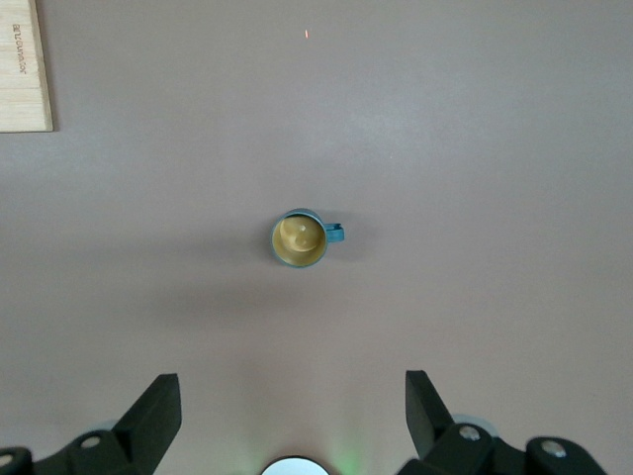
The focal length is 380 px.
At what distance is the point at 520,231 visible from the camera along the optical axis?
63.5 cm

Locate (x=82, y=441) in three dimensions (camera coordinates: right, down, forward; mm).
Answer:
(-64, 55, 103)

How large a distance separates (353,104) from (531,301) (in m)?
0.45

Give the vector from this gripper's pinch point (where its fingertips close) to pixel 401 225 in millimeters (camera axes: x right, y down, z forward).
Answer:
(147, -83, 475)

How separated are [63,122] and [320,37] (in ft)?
1.44

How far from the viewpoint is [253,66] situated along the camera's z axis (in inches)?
23.62

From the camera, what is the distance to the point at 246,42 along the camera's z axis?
0.59 metres

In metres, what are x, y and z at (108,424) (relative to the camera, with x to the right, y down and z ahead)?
(-0.392, 0.344, 0.706)

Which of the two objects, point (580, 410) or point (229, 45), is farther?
point (580, 410)

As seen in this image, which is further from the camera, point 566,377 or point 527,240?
point 566,377

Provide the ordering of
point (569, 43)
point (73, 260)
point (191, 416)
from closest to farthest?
1. point (569, 43)
2. point (73, 260)
3. point (191, 416)

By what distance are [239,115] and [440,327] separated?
493 millimetres

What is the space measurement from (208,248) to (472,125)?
479 mm

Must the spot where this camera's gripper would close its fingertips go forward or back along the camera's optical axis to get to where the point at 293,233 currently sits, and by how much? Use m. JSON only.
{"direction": "forward", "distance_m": 0.471}

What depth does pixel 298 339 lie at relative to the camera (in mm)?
679

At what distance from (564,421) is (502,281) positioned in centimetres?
29.6

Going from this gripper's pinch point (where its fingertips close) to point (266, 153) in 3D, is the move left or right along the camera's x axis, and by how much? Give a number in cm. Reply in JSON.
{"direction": "left", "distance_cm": 7.5}

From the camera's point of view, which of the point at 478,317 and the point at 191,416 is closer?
the point at 478,317

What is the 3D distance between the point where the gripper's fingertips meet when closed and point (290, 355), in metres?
0.54

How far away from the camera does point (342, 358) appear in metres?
0.68

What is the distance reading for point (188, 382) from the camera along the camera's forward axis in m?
0.70

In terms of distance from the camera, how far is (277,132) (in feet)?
2.02

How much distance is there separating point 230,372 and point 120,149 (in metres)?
0.43

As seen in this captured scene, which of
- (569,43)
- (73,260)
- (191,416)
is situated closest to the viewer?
(569,43)

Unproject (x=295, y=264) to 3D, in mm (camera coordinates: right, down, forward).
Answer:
(-38, 41, 607)

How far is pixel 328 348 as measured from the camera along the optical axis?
681mm

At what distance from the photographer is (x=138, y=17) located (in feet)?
1.94
